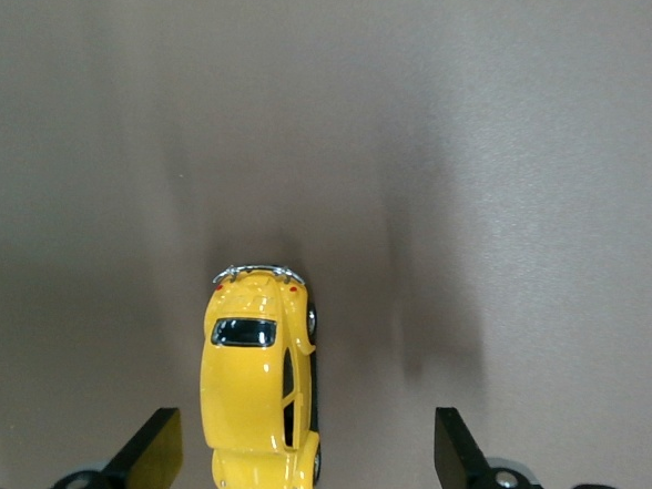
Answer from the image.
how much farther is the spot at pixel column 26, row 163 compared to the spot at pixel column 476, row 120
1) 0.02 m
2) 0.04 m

2)

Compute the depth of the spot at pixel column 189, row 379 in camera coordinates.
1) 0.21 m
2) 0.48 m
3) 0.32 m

1)

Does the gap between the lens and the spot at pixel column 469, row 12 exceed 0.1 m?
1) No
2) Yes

2)

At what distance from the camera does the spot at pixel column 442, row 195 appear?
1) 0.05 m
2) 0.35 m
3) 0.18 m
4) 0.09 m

3)

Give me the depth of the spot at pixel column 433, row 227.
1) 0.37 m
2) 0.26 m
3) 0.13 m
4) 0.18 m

4)

